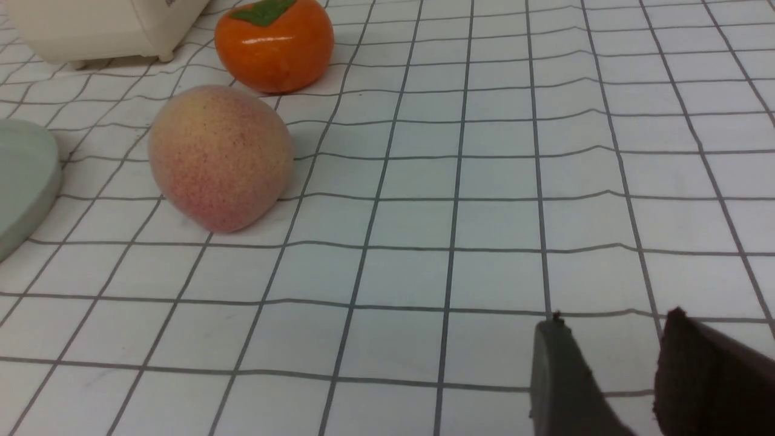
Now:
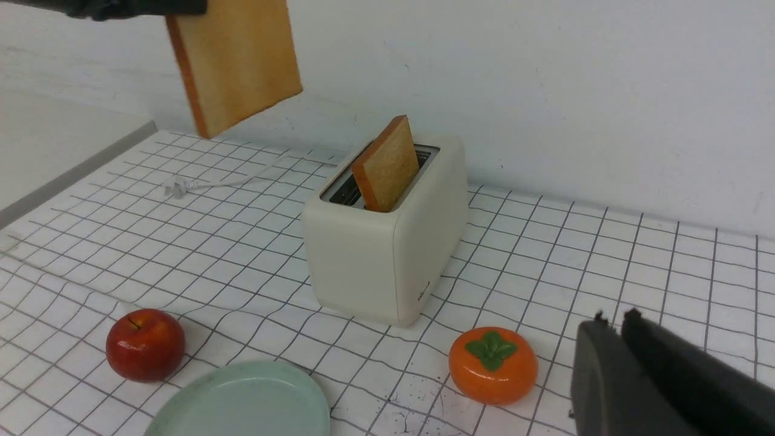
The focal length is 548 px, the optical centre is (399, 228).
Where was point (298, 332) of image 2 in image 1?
[19, 102]
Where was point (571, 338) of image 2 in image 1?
[377, 21]
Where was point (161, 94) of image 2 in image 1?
out of view
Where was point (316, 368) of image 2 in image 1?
[48, 125]
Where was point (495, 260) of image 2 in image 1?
out of view
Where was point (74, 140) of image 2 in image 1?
out of view
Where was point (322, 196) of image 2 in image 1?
out of view
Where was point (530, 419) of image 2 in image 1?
[338, 93]
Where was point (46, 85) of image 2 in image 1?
out of view
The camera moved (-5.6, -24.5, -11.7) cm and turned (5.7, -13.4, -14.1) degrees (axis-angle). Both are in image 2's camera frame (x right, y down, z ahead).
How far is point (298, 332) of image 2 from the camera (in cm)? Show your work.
Same point in image 1: (19, 102)
Lens distortion: small
Corrected for the turn = (19, 102) rotated by (-5.7, 13.4, 14.1) degrees = (219, 107)
Shift in y = 107 − 332 = -225 px
Pixels from centre = 107 − 228 = -121 px
Depth = (focal length × move down − pixels from centre × move ahead) / shift = (548 × (-24.5) − (-121) × (-11.7)) / (-225) = (-13426 − 1415.7) / (-225) = -14841.7 / (-225) = 66.0 cm
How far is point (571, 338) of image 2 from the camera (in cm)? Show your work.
Same point in image 1: (377, 21)
Lens distortion: small
Corrected for the turn = (377, 21) rotated by (-5.7, 13.4, 14.1) degrees = (549, 93)
Shift in y = 93 − 338 = -245 px
Pixels from centre = 93 − 228 = -135 px
Depth = (focal length × move down − pixels from centre × move ahead) / shift = (548 × (-24.5) − (-135) × (-11.7)) / (-245) = (-13426 − 1579.5) / (-245) = -15005.5 / (-245) = 61.2 cm
